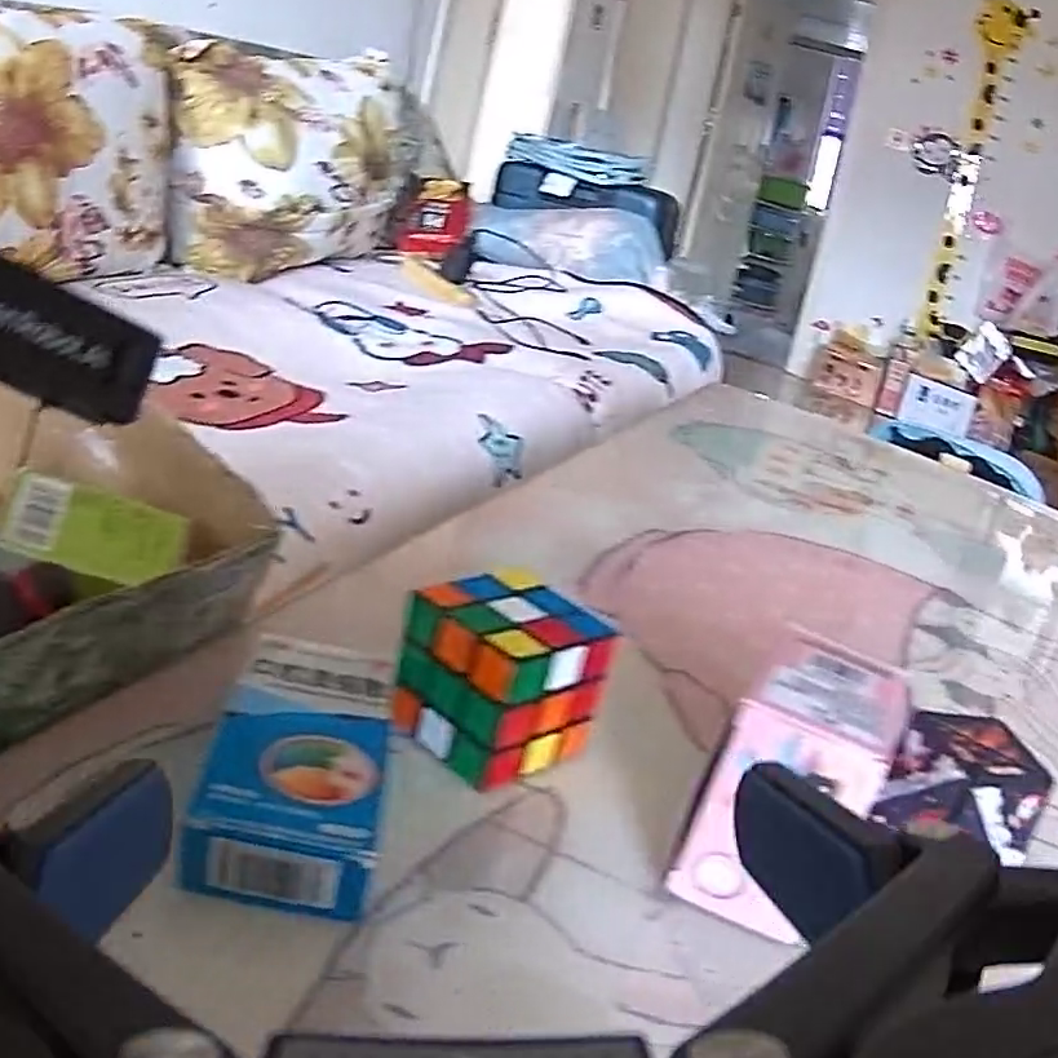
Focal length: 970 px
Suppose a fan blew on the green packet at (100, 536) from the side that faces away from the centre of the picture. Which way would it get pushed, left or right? right
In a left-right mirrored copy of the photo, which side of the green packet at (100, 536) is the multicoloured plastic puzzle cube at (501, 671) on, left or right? left
